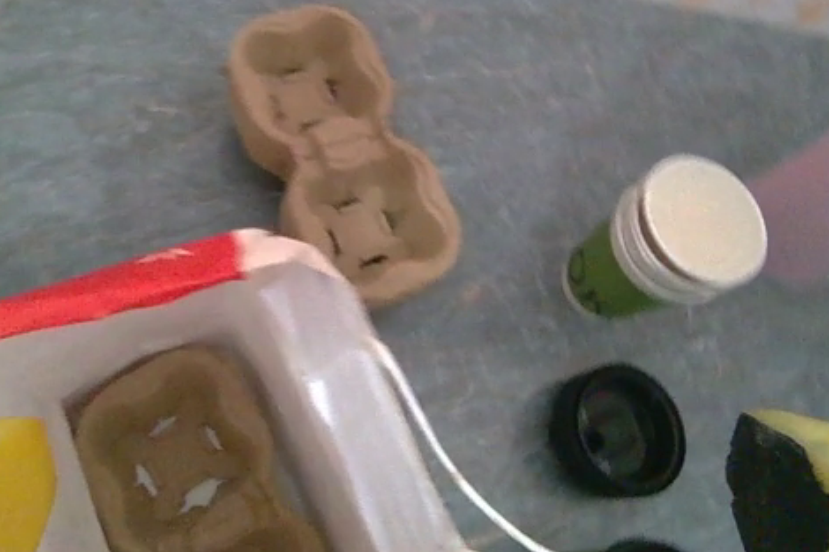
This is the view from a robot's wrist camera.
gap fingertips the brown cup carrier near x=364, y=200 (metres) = 0.409
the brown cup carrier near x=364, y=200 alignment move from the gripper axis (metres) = left by 0.017, then down by 0.152
